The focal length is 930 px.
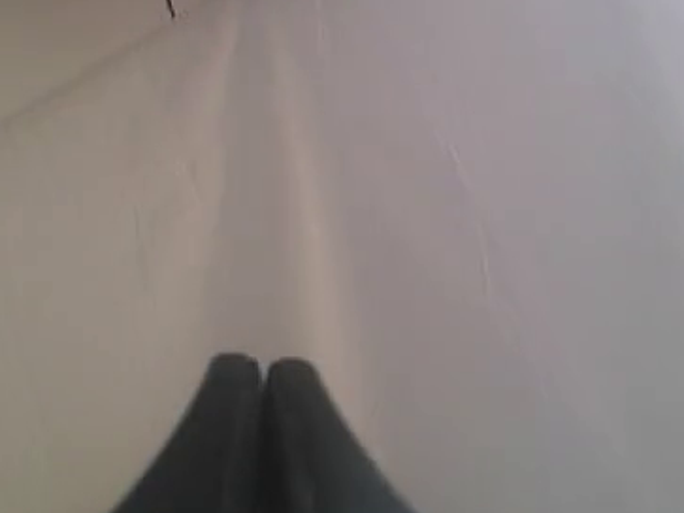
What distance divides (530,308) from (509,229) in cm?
4.0

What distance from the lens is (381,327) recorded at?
1.527 ft

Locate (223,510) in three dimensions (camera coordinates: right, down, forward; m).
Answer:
(-0.010, 0.022, 0.083)

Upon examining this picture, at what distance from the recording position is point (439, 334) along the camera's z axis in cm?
45.8

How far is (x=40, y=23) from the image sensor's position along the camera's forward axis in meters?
0.60

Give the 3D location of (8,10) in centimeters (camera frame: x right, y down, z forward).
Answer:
(-22.9, -16.8, 61.1)

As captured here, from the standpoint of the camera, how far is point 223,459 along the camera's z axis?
0.09 meters

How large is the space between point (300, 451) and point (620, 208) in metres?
0.39

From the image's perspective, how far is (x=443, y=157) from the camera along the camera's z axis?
1.595 feet

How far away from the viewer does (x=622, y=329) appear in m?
0.44

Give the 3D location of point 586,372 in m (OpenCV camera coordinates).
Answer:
(0.109, 0.051, 0.440)

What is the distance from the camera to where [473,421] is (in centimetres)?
44.5

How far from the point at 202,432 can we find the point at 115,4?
0.54 m

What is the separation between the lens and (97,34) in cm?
58.5

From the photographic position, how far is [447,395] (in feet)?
1.47
